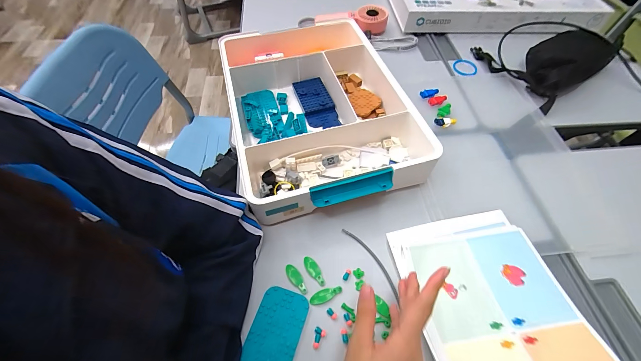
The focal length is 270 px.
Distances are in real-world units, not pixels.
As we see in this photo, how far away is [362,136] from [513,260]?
0.292 meters

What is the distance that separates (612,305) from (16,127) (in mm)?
659

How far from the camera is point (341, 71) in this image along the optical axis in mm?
601

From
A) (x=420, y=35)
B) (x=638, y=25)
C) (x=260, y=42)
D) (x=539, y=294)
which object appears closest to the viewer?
(x=539, y=294)

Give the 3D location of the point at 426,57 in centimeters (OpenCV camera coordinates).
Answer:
(25.5, -29.4, 65.4)

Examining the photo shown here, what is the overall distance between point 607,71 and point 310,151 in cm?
74.7

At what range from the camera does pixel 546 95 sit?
1.953ft

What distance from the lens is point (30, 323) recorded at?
5.61 inches

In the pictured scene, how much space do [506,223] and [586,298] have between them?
5.18 inches

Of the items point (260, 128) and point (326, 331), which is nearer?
point (326, 331)

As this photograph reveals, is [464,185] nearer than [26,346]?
No

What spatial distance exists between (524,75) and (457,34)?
216 mm

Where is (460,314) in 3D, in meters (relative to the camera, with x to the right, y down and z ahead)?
(0.180, 0.172, 0.350)

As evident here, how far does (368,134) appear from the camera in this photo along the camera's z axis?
482 millimetres

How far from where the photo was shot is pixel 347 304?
1.206 feet

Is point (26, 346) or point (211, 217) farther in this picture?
point (211, 217)

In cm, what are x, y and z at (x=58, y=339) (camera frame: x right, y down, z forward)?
(-14.4, 8.7, 15.0)

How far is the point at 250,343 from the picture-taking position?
13.30 inches

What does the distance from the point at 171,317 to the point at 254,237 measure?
0.151 metres

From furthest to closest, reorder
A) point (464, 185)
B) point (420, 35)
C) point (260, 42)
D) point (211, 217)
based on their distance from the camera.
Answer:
point (420, 35)
point (260, 42)
point (464, 185)
point (211, 217)

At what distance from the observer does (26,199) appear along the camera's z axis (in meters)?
0.160

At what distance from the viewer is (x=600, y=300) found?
1.233 feet

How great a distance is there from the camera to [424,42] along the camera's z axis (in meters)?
0.693
